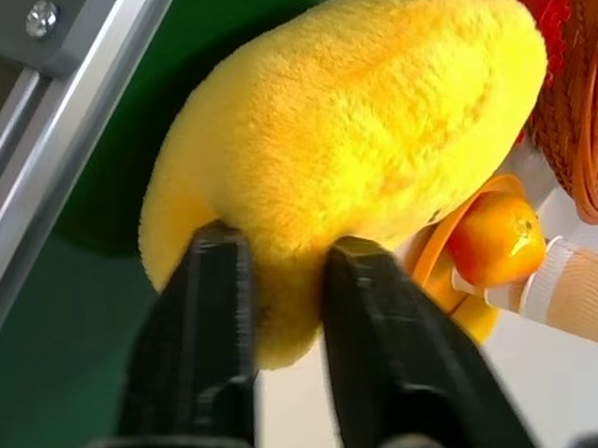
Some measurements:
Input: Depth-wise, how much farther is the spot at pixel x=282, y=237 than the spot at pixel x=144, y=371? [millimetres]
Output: 25
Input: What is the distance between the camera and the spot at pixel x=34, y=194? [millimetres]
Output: 95
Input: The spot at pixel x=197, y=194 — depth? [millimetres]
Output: 98
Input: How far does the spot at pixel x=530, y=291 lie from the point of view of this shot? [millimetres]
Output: 430
